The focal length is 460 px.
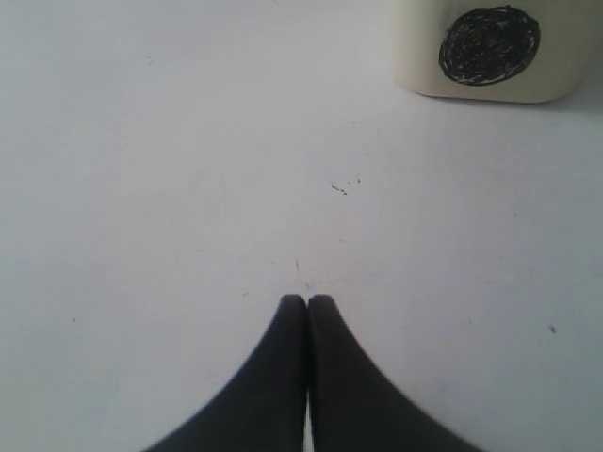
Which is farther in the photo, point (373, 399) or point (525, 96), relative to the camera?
point (525, 96)

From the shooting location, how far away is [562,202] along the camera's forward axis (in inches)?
11.87

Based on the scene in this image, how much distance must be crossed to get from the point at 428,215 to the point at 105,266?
0.663 feet

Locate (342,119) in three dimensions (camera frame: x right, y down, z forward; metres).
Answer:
(0.035, -0.070, 0.379)

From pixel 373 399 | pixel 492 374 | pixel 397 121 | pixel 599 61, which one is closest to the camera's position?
pixel 373 399

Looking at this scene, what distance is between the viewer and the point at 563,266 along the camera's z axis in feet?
0.872

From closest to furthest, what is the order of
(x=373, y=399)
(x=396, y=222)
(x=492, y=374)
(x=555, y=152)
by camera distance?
(x=373, y=399) < (x=492, y=374) < (x=396, y=222) < (x=555, y=152)

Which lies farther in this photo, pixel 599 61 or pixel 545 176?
pixel 599 61

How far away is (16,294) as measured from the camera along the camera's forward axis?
26.9cm

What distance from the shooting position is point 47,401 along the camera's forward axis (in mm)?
225

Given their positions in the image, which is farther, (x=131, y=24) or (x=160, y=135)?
(x=131, y=24)

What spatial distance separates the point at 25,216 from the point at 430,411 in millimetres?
277

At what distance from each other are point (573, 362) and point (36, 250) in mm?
307

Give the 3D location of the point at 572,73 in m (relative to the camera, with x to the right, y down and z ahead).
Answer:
(0.208, -0.100, 0.357)

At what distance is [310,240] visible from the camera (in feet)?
0.942

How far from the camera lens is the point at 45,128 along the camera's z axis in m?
0.386

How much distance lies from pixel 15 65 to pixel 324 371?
20.15 inches

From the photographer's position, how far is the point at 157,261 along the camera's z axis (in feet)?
0.923

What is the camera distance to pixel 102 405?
22.2 centimetres

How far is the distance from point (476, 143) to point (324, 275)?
16.7 cm

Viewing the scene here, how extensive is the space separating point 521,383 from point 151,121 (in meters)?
0.322

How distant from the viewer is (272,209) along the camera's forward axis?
30.8 cm

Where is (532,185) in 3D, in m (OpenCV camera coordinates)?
(0.156, -0.013, 0.313)
